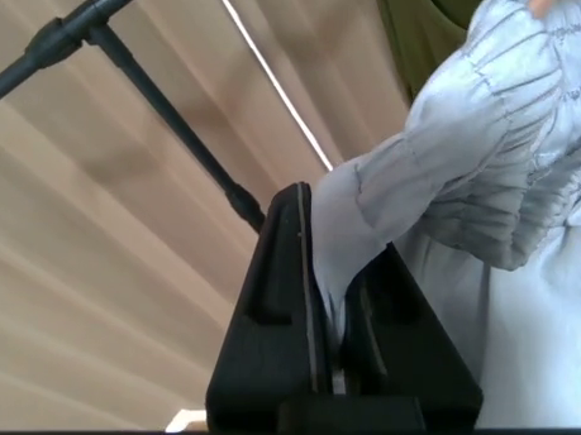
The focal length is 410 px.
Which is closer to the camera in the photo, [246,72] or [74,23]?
[74,23]

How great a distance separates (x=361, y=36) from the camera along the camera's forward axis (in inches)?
26.73

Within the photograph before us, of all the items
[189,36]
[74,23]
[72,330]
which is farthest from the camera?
[72,330]

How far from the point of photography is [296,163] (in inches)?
30.82

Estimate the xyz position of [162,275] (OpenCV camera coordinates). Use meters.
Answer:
(-0.268, 0.120, 0.864)

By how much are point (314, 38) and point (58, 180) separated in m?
0.483

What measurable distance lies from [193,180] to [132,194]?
11.0 cm

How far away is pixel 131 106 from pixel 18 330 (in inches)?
22.20

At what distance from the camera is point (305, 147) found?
76.8 cm

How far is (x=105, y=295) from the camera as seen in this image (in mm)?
860

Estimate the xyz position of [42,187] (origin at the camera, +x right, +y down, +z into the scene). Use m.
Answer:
(-0.416, -0.050, 0.685)

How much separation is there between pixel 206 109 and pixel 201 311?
0.490 m

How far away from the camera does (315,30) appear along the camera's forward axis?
2.155ft

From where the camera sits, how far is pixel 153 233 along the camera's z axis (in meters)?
0.798

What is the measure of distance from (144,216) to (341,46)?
0.464 metres

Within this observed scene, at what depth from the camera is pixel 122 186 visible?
72.2 centimetres

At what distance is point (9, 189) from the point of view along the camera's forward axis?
0.673 meters

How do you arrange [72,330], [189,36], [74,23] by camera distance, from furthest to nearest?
[72,330] → [189,36] → [74,23]

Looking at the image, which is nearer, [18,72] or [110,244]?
[18,72]

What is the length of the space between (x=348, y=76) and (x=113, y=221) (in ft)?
1.639

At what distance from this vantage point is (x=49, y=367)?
0.951 m

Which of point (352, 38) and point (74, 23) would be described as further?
point (352, 38)

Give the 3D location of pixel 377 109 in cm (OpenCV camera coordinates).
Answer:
(16.2, -20.1, 76.4)
